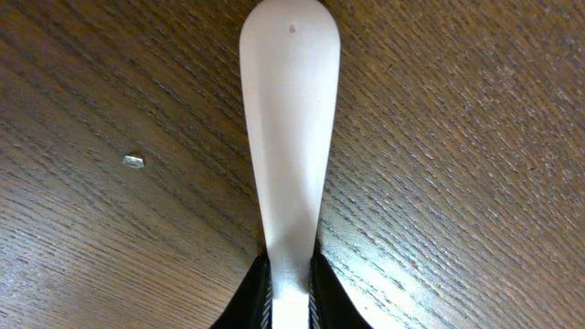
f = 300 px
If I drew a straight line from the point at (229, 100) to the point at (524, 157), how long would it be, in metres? 0.083
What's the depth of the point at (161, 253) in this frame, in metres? 0.093
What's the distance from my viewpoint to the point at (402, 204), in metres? 0.088
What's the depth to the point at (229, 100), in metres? 0.074
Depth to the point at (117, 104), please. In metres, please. 0.073
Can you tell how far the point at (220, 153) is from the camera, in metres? 0.080
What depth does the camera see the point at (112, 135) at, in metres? 0.077
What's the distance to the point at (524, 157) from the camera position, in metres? 0.083
